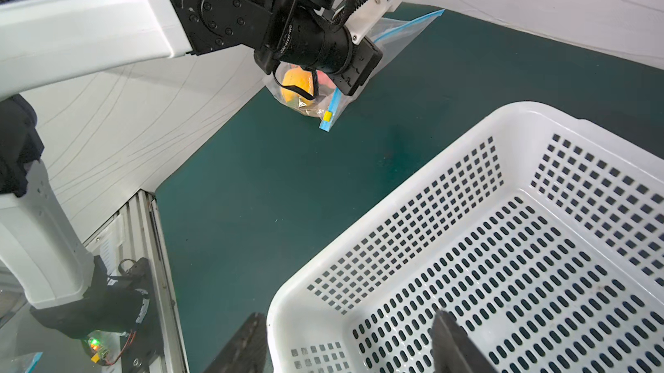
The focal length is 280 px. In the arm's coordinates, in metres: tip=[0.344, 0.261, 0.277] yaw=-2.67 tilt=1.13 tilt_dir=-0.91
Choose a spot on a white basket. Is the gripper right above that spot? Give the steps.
White basket: pixel (549, 233)
Going straight down, the gripper lands at: (431, 370)
Offset right in the image ≈ 0.150 m
Offset up in the image ≈ 0.118 m
Image right, in the arm's axes = (cos(yaw), sin(yaw)) = (cos(-2.67), sin(-2.67)) = (-0.891, -0.454)
Image up, in the arm's axes = (-sin(yaw), cos(yaw)) = (0.454, -0.891)
Move = offset right * image right + offset up * image up = 0.150 * (-0.891, -0.454) + 0.118 * (0.454, -0.891) = (-0.080, -0.173) m
Goal = tip + move = (0.344, 0.261) + (-0.080, -0.173) = (0.264, 0.088) m
Distance to move = sqrt((-0.080)^2 + (-0.173)^2) = 0.191 m
Lined up (within 0.02 m)? 0.191 >= 0.02, so no
